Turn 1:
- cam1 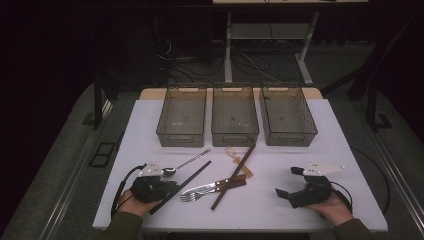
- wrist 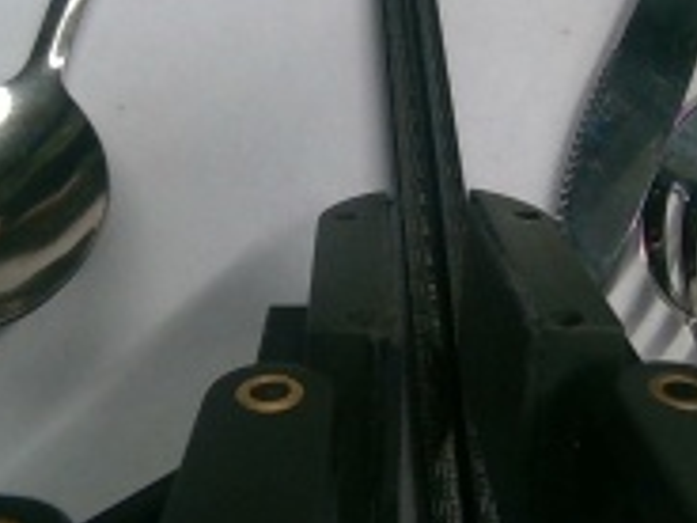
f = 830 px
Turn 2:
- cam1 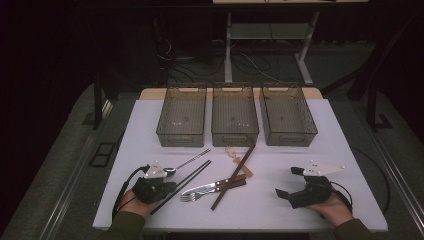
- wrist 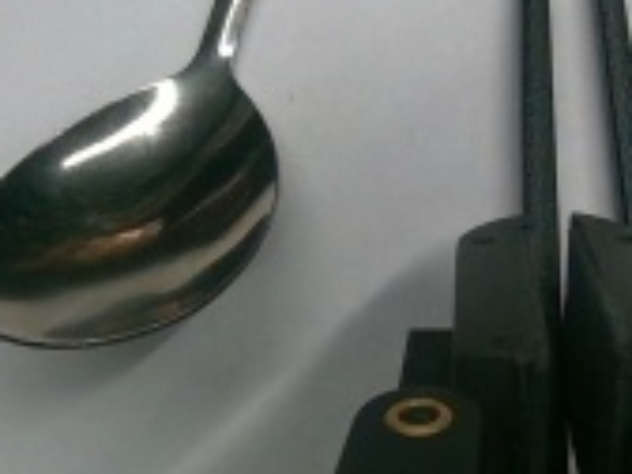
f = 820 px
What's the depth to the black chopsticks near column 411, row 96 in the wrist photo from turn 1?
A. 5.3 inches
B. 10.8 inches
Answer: A. 5.3 inches
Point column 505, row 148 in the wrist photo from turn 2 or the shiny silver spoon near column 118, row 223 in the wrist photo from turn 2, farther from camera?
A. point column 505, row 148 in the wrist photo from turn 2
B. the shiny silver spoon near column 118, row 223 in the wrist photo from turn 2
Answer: A. point column 505, row 148 in the wrist photo from turn 2
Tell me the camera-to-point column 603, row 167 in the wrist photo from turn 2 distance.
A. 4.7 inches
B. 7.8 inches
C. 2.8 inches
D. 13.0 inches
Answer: A. 4.7 inches
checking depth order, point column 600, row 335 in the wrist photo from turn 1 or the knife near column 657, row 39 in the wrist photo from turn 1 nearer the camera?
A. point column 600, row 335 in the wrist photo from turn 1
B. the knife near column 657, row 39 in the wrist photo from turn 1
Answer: A. point column 600, row 335 in the wrist photo from turn 1
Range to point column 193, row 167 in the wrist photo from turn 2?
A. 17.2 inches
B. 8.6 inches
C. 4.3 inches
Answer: C. 4.3 inches
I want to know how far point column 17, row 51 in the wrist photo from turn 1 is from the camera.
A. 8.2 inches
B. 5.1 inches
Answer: B. 5.1 inches
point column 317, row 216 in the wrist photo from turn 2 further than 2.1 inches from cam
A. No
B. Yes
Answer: B. Yes
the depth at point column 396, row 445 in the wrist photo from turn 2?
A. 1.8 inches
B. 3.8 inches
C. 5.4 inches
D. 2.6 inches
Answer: D. 2.6 inches
